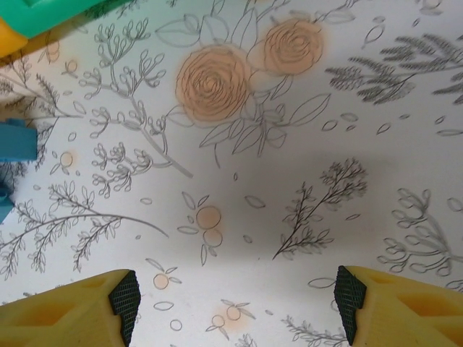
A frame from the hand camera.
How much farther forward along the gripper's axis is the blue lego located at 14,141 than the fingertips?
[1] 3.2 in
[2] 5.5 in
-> [1]
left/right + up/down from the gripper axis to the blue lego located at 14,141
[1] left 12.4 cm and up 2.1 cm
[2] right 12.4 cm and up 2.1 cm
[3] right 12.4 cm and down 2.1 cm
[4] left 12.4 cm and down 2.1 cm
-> [1]
